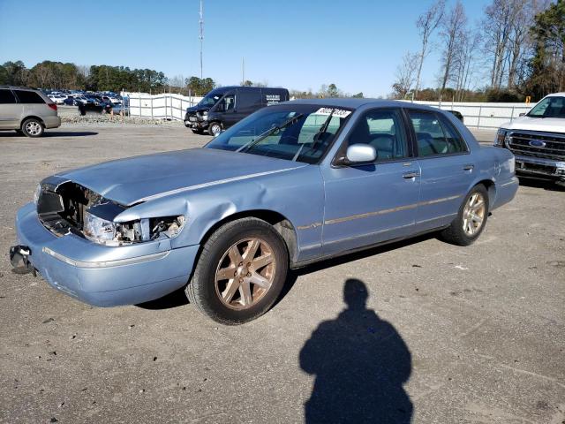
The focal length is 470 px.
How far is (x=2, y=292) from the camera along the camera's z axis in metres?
3.77

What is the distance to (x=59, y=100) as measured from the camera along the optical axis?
2222 inches

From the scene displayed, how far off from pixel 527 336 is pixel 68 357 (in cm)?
312

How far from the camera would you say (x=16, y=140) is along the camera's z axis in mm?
15648

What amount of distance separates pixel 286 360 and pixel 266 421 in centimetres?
59

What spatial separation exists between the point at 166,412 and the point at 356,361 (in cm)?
120

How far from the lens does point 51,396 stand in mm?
2547

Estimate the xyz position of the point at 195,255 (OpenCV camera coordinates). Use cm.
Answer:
(-56, 28, 307)

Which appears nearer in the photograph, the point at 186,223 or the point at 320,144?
the point at 186,223

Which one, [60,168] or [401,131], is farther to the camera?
[60,168]

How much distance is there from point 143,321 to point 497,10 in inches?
2140

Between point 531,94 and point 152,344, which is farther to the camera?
point 531,94

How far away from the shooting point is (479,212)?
18.0 feet

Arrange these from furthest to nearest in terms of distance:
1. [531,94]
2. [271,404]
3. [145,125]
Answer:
[531,94] > [145,125] > [271,404]

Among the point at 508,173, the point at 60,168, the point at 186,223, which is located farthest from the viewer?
the point at 60,168

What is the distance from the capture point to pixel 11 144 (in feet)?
46.9

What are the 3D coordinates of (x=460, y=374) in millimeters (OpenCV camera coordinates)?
(1087, 996, 2893)

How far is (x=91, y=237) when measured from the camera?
9.78ft

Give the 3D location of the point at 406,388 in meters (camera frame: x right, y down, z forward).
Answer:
(0.72, 1.02, 2.73)

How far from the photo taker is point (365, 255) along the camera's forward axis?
4977mm

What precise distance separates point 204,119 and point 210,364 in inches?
726

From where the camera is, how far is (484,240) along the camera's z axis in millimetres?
5785

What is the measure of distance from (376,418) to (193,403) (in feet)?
3.18
